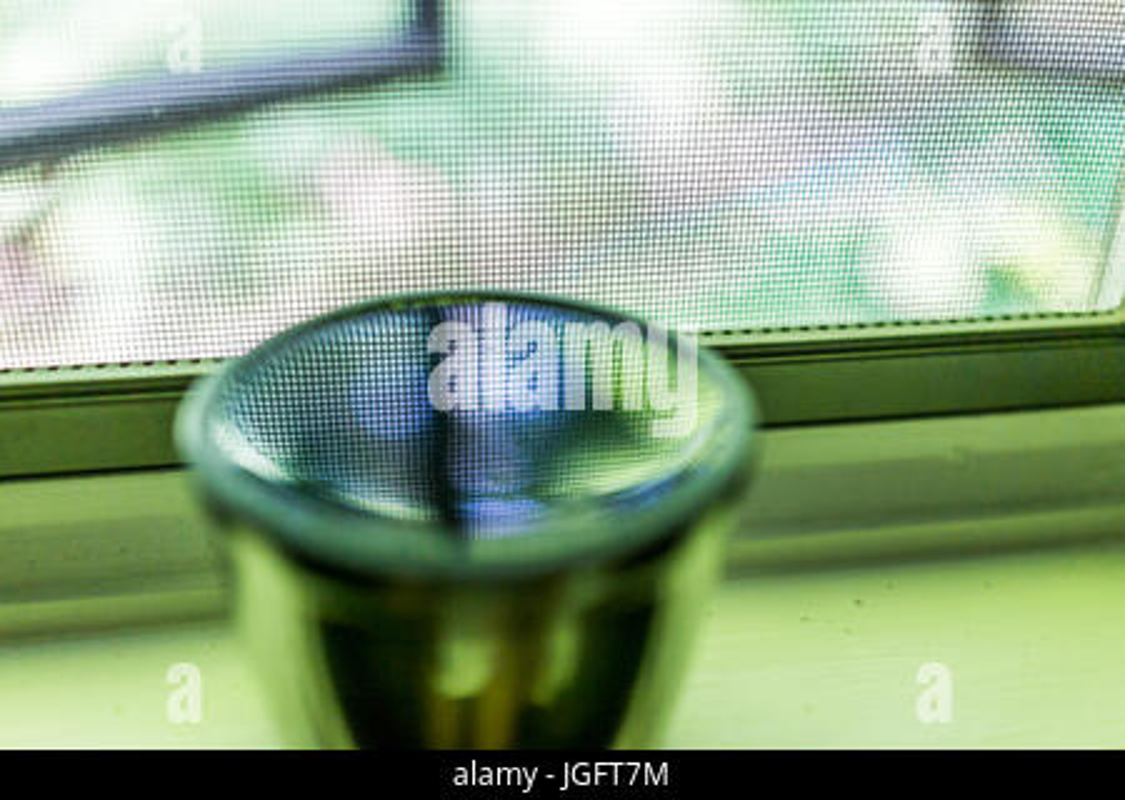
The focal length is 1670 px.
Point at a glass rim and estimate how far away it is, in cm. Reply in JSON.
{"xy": [431, 541], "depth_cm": 18.8}
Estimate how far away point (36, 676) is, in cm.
27.7
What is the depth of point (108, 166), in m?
0.273
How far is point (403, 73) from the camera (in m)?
0.276
